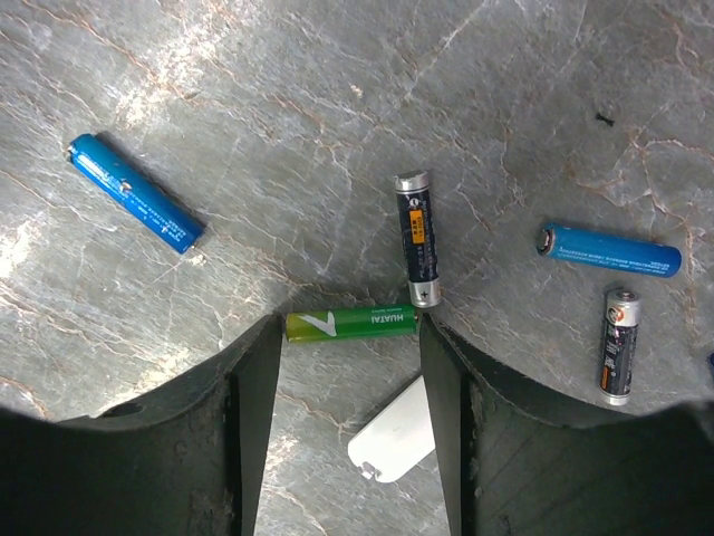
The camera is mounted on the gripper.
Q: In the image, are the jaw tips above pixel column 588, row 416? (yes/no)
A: Yes.
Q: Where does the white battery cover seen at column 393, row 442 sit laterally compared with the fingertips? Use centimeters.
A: 1.6 centimeters to the right to line up with the white battery cover seen at column 393, row 442.
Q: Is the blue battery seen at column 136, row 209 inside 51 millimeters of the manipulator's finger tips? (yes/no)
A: No
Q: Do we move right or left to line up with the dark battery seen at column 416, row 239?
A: The dark battery seen at column 416, row 239? right.
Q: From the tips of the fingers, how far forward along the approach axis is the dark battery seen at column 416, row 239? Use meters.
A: I'd say 0.009 meters.
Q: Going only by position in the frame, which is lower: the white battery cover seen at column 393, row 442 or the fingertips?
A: In the frame, the white battery cover seen at column 393, row 442 appears lower than the fingertips.
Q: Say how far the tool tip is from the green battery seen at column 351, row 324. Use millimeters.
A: 5 millimeters in a straight line.
